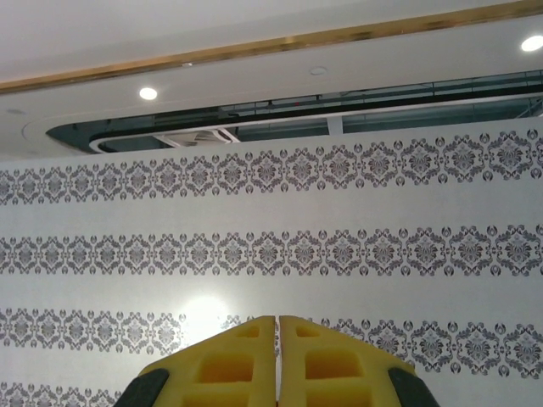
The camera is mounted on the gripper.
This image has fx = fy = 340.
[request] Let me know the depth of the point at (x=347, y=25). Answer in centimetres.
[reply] 206.1 cm
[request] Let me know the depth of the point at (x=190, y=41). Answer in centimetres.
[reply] 215.2 cm
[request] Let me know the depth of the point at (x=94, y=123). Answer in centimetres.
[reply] 355.6 cm
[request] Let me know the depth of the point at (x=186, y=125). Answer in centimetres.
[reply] 336.1 cm
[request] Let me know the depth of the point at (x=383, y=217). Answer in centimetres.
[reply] 50.5 cm
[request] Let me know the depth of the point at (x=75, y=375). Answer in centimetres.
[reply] 58.9 cm
